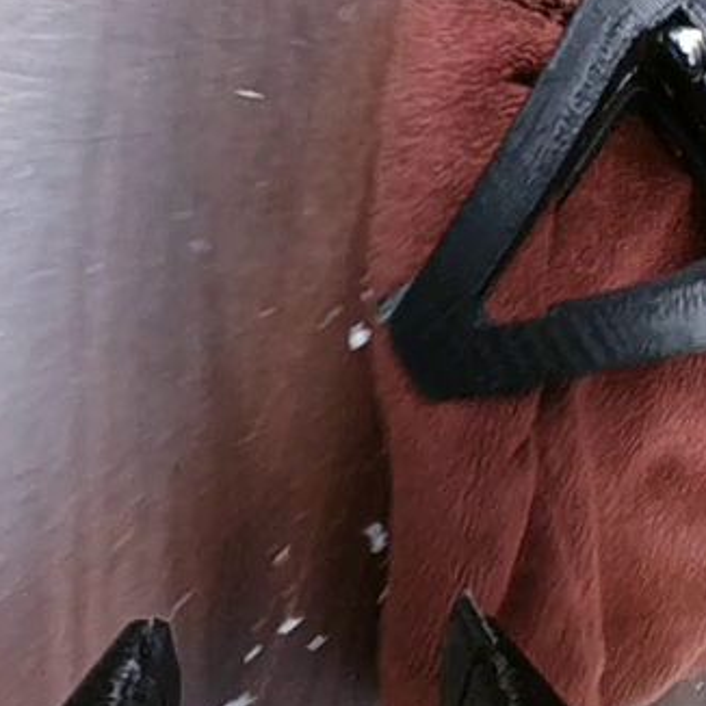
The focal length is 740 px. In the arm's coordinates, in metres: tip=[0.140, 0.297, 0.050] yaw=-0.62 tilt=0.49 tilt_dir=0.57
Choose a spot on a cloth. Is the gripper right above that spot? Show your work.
Cloth: at (652, 525)
Where the gripper would land: (270, 555)
Error right in the picture ~ 0.078 m
Error up in the picture ~ 0.001 m
Picture right, in the arm's axes = (cos(yaw), sin(yaw)) = (cos(-0.62), sin(-0.62)) = (0.814, -0.581)
Picture up, in the arm's axes = (-sin(yaw), cos(yaw)) = (0.581, 0.814)
Move = error right * picture right + error up * picture up = 0.078 * (0.814, -0.581) + 0.001 * (0.581, 0.814) = (0.064, -0.045) m
New position = tip + move = (0.140, 0.297) + (0.064, -0.045) = (0.204, 0.252) m
Distance to move = sqrt(0.064**2 + (-0.045)**2) = 0.078 m
Lined up (within 0.02 m)? 0.078 >= 0.02, so no
